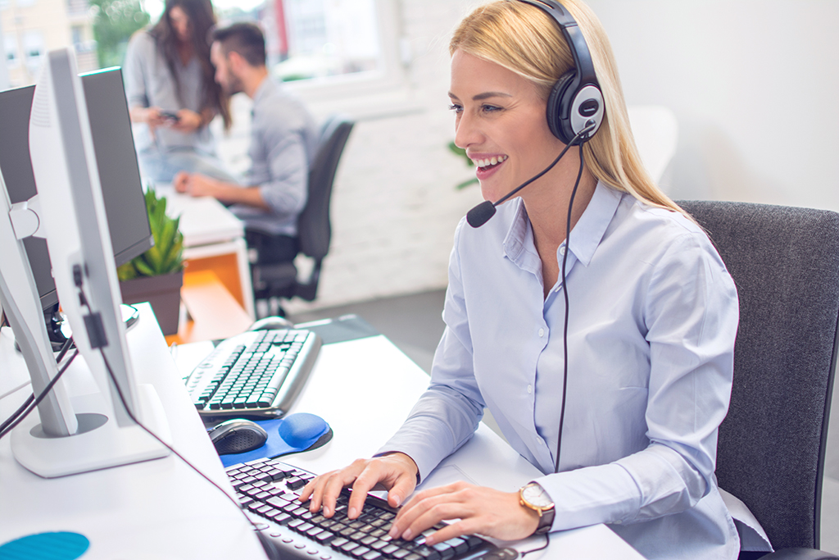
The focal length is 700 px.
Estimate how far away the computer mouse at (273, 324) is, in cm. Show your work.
Endpoints: (249, 328), (293, 324)
Actual span ≈ 8.6 cm
Apparent span = sqrt((293 - 249)^2 + (328 - 324)^2) = 44 px
Depth = focal length * actual span / apparent span = 700 * 8.6 / 44 = 136.8 cm
